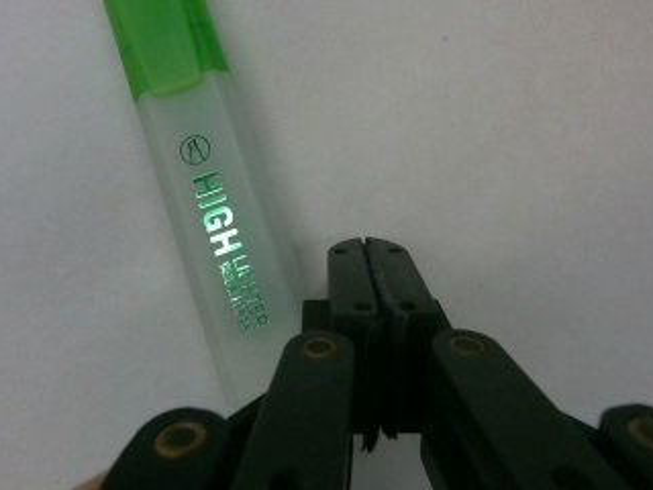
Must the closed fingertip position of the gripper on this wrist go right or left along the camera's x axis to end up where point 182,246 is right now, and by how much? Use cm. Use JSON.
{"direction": "left", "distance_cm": 4.9}

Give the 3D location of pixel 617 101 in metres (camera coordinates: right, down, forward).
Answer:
(0.084, -0.041, 0.126)

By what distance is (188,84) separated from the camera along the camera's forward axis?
0.118 metres

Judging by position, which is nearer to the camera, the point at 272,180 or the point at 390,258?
the point at 390,258

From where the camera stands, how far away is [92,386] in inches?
4.74

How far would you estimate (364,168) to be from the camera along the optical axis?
4.92 inches

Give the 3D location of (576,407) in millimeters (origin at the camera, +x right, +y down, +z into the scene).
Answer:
(68, 44, 120)

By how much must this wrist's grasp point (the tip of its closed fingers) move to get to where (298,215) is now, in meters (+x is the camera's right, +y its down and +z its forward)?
(-0.018, -0.016, 0.010)

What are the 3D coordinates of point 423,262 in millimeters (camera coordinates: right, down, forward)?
(27, 5, 123)

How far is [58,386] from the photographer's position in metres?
0.120

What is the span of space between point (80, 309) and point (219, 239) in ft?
0.145

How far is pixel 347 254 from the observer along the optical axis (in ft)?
0.318

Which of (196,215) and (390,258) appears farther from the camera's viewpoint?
(196,215)

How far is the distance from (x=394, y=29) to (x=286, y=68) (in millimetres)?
33

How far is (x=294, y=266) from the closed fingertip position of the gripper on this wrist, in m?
0.021

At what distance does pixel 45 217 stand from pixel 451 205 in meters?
0.114

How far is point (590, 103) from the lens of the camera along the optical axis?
4.96 inches

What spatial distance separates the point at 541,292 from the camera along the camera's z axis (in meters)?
0.122

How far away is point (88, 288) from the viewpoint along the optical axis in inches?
4.83

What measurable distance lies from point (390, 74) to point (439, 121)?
20 millimetres

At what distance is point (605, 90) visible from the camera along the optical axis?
0.126 m

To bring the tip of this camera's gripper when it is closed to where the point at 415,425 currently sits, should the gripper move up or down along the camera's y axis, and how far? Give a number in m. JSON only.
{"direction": "down", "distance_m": 0.024}

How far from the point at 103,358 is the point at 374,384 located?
8.2 centimetres

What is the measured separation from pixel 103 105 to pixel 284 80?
53mm
